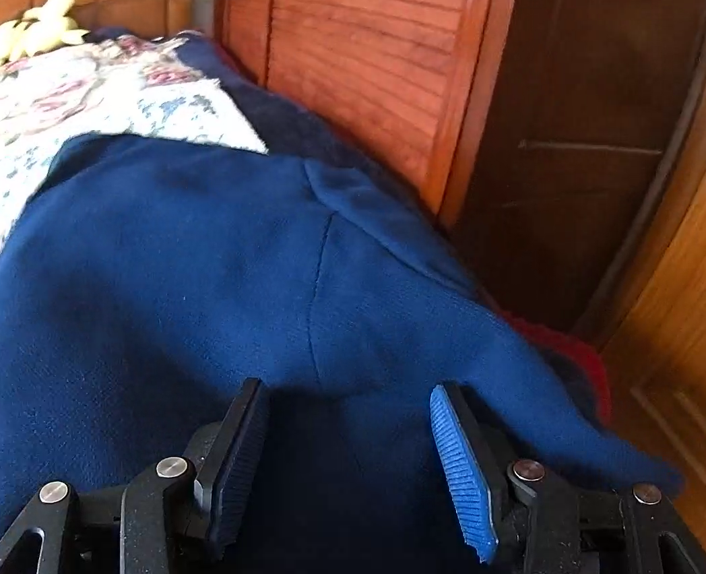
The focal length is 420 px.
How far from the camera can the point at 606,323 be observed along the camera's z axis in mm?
892

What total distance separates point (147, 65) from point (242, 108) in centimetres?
46.7

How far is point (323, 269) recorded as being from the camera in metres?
0.150

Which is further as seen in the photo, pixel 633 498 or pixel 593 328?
pixel 593 328

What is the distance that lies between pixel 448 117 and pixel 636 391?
0.864 meters

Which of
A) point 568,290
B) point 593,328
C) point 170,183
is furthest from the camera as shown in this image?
point 593,328

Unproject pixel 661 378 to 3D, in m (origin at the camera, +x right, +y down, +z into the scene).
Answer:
(0.737, 0.221, 0.769)

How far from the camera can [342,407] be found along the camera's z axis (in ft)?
0.388

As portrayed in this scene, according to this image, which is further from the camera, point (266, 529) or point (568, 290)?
point (568, 290)

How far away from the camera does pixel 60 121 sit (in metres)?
0.676

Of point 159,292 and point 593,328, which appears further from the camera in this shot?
point 593,328

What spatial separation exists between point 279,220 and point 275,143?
0.343 meters

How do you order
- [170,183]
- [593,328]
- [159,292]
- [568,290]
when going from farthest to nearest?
[593,328], [568,290], [170,183], [159,292]

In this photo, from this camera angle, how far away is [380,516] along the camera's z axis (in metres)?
0.095

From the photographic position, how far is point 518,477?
0.232 ft

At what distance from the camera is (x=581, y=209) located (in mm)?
577

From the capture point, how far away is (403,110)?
1.566ft

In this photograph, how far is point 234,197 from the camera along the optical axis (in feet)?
0.609

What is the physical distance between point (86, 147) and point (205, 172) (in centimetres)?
11.2

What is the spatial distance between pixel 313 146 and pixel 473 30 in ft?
0.748

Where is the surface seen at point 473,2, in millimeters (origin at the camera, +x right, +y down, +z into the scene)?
(119, -278, 323)

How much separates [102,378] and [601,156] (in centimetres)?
64.3

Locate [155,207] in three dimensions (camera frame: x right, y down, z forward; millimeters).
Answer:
(-93, -37, 177)
